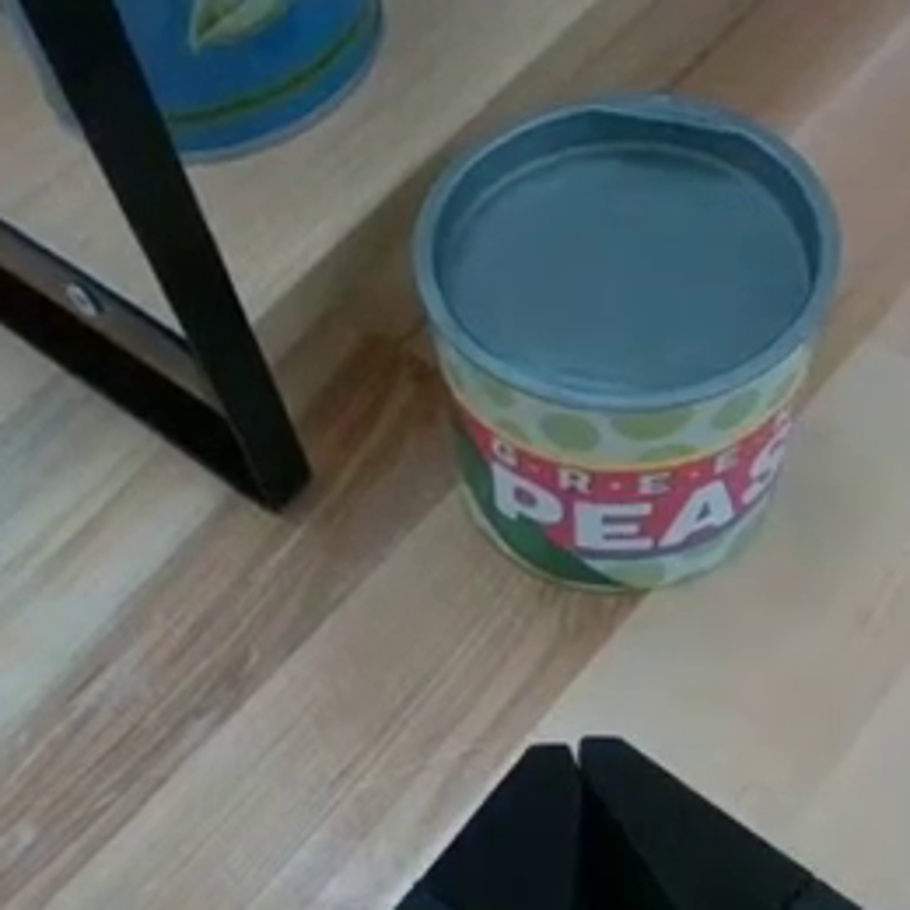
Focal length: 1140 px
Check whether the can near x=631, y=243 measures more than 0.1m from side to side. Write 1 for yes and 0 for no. 0
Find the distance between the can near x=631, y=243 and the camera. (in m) approx. 0.180m
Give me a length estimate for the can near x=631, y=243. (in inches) approx. 3.2in
